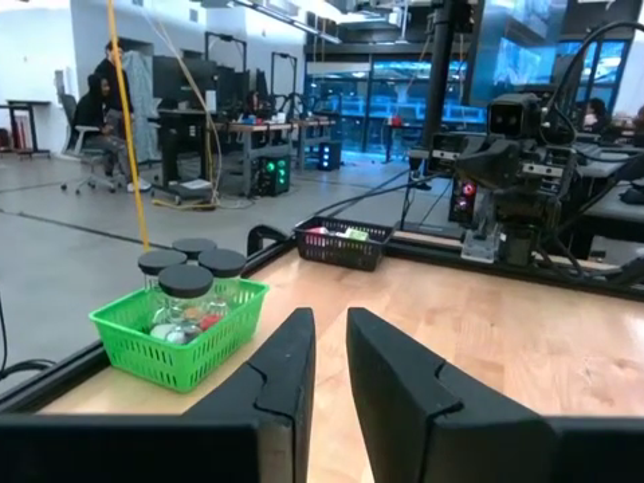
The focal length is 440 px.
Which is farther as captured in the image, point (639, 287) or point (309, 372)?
point (639, 287)

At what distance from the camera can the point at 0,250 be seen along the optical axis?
2.77 metres

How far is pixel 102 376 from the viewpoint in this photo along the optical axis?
381 millimetres

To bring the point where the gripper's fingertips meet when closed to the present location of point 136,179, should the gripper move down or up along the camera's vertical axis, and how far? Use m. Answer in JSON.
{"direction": "up", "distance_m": 0.194}

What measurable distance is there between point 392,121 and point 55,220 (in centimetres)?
367.3

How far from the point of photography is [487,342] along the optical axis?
1.666 ft

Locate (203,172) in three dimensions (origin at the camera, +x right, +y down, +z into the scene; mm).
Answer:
(-1252, -725, 4485)

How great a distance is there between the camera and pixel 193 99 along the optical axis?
4181 mm

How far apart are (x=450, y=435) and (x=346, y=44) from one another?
219.97 inches

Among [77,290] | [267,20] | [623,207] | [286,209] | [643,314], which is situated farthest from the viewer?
[267,20]

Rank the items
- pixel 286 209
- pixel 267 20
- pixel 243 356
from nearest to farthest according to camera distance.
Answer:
pixel 243 356
pixel 286 209
pixel 267 20

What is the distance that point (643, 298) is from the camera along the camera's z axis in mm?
658

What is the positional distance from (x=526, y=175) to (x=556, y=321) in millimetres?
191

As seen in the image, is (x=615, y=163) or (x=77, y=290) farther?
(x=77, y=290)

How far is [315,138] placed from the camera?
17.263 ft

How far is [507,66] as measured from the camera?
1225 mm

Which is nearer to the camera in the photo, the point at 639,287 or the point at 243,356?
the point at 243,356

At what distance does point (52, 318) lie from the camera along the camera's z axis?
198.4 cm

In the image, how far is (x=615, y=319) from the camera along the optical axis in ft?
1.94

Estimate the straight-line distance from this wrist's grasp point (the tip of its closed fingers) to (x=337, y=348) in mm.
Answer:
372

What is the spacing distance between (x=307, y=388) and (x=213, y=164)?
4698 mm

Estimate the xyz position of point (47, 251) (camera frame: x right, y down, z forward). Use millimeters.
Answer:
(-1875, 68, 2809)

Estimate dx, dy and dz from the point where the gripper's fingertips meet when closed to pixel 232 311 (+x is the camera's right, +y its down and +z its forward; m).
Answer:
(-0.088, 0.048, 0.304)

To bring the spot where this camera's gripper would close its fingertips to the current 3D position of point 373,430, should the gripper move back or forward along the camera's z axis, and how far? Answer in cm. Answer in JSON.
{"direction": "back", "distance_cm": 2.6}

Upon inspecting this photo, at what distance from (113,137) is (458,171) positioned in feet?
15.09

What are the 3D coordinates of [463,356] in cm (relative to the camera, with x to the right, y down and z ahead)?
(14.9, 12.2, 47.4)

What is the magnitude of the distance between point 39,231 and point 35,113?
118.48 inches
